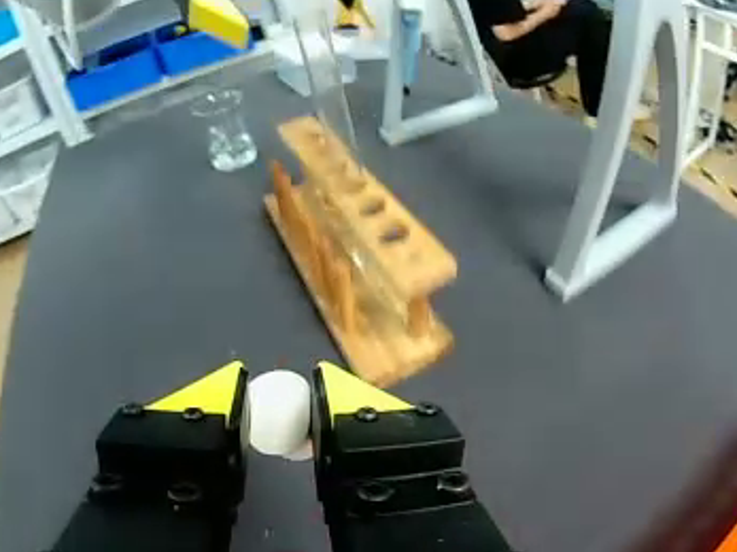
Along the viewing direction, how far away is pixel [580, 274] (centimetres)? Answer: 31.5
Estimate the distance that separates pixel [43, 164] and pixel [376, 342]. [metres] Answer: 2.134
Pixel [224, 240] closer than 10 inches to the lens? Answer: nope
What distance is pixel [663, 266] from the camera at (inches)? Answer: 12.7
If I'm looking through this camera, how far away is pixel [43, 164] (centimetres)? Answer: 167.7
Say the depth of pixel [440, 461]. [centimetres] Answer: 8.3
